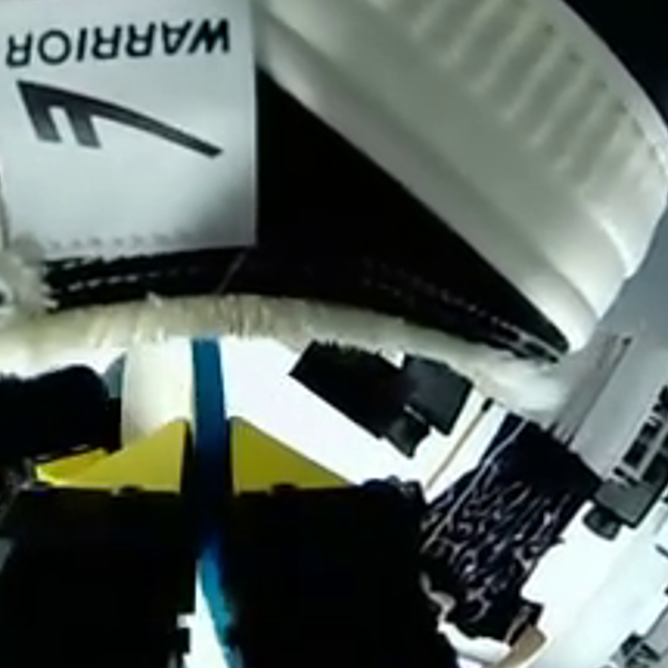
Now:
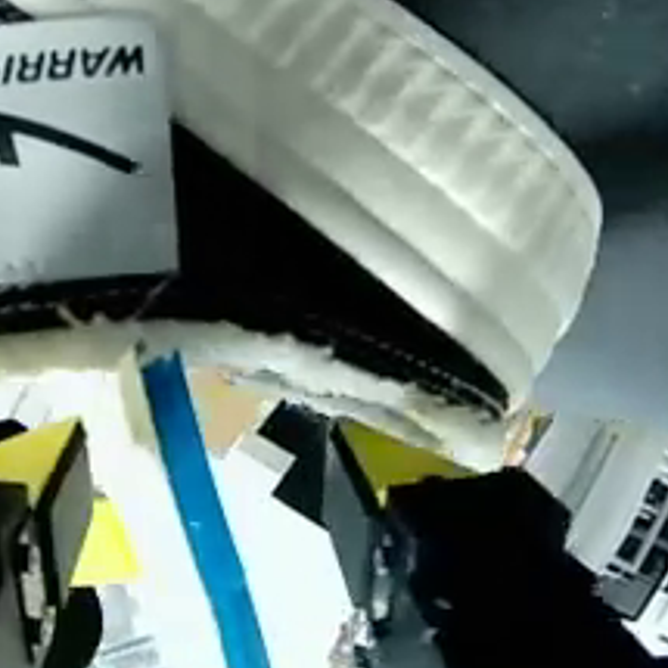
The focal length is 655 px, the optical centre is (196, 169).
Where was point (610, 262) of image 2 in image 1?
out of view
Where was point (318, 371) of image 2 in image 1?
[393, 335]
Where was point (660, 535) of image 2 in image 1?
[664, 444]
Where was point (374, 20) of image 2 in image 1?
out of view
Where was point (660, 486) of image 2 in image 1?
out of view
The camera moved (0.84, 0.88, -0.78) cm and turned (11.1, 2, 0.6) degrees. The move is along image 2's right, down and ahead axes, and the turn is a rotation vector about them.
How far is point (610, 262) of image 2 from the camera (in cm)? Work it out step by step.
Match in image 1: out of view, so can't triangulate
Depth by eye ≈ 11.1 cm
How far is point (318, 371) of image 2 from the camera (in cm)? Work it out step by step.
Match in image 1: (393, 335)
Lens distortion: too large to triangulate
Depth by eye ≈ 8.8 cm
